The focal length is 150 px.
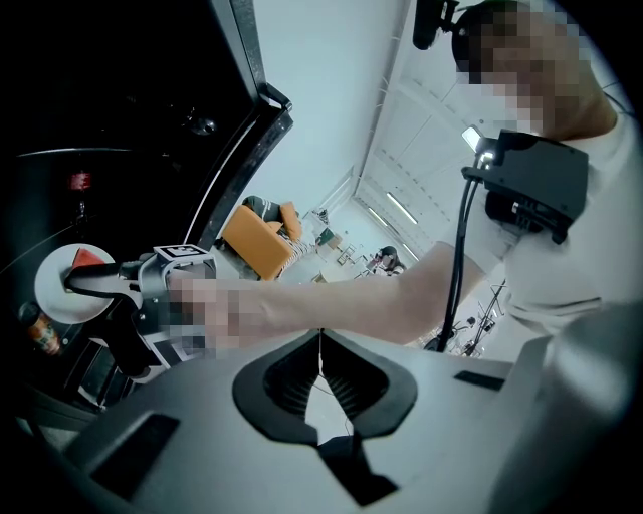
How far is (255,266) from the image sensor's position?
1.293m

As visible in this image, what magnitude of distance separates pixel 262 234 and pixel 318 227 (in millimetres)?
2101

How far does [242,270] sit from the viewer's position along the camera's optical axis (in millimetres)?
1381

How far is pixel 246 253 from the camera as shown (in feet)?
4.242

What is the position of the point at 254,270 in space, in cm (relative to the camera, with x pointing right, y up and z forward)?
(-59.6, -12.7, 130.3)

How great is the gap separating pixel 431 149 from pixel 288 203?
217.0 centimetres

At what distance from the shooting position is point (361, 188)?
143.28 inches

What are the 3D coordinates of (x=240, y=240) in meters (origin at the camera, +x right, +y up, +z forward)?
(-0.730, 0.148, 1.287)

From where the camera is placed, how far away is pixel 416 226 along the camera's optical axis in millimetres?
3569

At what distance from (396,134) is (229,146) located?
2739mm

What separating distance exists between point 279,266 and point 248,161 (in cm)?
109.4

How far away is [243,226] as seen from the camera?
49.64 inches

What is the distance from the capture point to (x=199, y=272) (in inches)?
6.44

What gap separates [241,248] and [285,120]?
1296 mm

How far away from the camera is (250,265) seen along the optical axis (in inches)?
51.27

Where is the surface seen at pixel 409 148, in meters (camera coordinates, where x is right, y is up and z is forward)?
(1.409, 1.730, 1.903)

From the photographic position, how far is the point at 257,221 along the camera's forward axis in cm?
123.3
